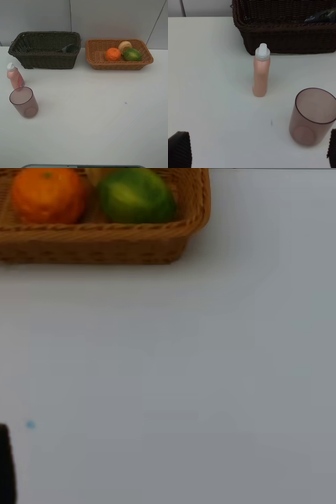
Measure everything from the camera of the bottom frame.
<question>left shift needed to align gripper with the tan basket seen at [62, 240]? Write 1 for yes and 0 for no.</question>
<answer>1</answer>
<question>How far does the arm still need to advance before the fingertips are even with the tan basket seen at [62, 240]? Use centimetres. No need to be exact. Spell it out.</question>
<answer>thirty-seven centimetres</answer>
